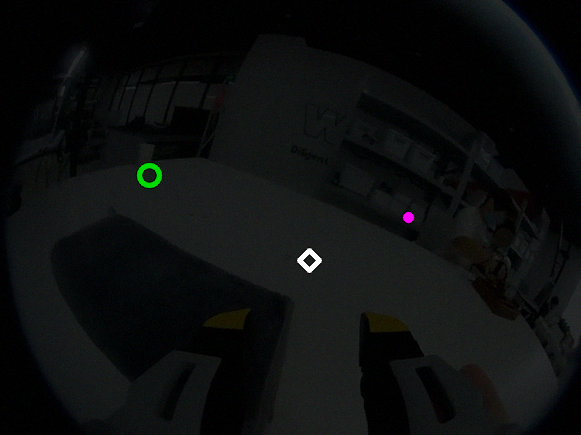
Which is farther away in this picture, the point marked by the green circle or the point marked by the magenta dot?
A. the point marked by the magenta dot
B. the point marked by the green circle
A
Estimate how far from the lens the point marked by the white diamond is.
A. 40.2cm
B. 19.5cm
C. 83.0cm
A
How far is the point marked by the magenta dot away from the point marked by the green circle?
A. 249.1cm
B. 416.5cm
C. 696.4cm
A
